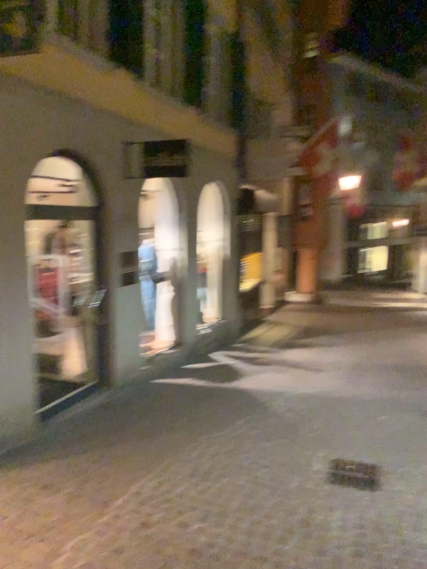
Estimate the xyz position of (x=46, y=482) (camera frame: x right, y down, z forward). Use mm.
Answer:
(-1186, 1460, 3375)

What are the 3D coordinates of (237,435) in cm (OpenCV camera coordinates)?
(24, 149, 447)

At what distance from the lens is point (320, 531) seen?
9.53 feet

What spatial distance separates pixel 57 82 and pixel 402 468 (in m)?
4.41

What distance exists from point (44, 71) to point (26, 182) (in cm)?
98

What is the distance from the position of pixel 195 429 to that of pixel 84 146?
305 cm

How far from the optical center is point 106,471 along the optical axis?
3.60 meters

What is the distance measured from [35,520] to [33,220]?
251 cm

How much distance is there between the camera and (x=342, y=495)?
337 cm

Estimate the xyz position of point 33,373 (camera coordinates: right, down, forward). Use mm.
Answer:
(-1607, 854, 4234)

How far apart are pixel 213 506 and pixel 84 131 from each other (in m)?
3.66

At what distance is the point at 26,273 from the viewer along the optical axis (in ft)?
13.2

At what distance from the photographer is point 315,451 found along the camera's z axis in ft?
13.7

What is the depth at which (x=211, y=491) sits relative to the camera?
11.0 feet

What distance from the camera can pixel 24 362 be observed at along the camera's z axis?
4039 millimetres

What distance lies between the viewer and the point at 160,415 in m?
4.91

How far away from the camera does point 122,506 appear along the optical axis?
3.09m
